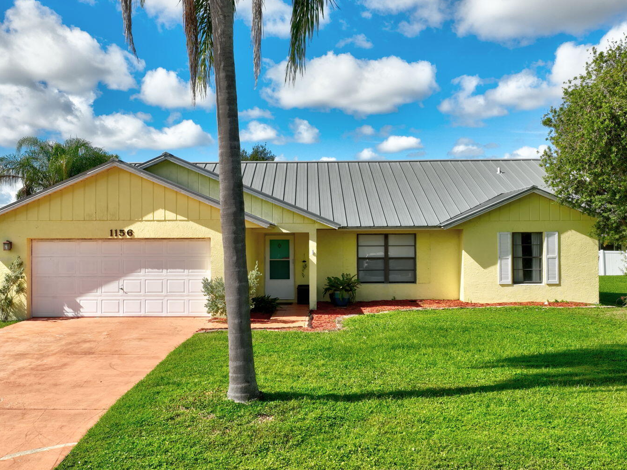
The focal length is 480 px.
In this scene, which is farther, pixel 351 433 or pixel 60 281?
pixel 60 281

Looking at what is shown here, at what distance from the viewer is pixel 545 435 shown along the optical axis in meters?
5.20

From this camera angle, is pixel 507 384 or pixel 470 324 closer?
pixel 507 384

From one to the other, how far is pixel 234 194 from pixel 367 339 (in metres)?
5.16

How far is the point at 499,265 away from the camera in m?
14.9

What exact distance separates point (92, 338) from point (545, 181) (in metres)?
13.0

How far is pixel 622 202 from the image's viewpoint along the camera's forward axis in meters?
12.4

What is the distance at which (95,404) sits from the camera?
6427 millimetres

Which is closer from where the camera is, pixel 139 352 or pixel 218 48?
pixel 218 48

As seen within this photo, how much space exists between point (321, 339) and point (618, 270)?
25.4 metres

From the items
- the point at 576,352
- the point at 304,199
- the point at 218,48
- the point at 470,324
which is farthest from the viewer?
the point at 304,199

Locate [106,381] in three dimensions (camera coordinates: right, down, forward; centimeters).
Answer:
(-327, 230, 752)

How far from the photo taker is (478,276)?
14901 mm

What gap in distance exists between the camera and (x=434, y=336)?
9.98 meters

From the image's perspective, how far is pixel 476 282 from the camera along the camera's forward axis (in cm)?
1489

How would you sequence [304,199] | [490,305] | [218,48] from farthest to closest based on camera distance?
[304,199] > [490,305] > [218,48]

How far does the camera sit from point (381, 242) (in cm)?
1592

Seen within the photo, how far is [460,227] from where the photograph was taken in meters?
15.0

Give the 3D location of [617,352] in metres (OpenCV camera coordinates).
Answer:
(5.59, 2.16, 8.91)

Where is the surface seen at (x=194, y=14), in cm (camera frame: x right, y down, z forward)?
(-175, -324, 699)

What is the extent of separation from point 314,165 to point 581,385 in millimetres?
14242

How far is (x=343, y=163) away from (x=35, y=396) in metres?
15.1

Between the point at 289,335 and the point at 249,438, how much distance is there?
533 centimetres
